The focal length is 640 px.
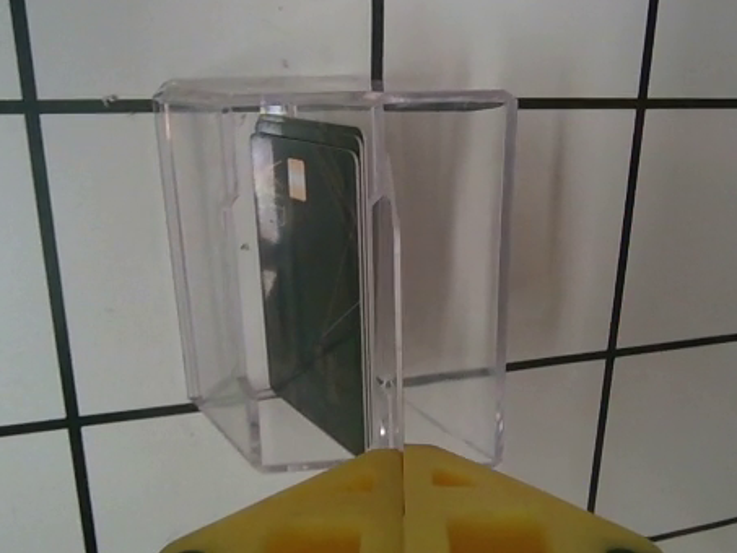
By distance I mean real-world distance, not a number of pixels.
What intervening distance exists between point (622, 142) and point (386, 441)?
13.8cm

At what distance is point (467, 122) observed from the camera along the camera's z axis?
21.3 centimetres

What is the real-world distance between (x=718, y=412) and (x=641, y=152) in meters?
0.132

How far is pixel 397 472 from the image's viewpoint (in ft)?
0.266

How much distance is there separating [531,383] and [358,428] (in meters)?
0.102

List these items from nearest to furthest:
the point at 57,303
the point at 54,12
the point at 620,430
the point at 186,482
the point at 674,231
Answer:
the point at 54,12 < the point at 57,303 < the point at 186,482 < the point at 674,231 < the point at 620,430

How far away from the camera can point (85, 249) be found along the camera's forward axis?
195 millimetres

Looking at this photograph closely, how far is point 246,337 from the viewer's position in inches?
8.44

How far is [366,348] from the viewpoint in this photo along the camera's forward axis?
0.549ft

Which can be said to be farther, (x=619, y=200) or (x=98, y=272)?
(x=619, y=200)

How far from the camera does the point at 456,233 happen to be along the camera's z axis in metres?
0.225

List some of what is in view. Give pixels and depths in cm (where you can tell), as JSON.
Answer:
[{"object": "clear plastic box", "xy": [451, 256]}, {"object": "dark credit card", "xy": [314, 270], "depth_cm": 17.5}]

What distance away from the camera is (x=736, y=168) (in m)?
0.248

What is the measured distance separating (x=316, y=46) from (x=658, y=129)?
0.131 m

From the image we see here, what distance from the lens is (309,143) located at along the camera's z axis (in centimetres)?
16.0

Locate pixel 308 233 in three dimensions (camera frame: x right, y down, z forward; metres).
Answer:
(-0.016, -0.012, 0.173)

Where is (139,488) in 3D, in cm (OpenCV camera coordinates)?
(-7.8, 7.2, 22.5)

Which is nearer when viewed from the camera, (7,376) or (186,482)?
(7,376)
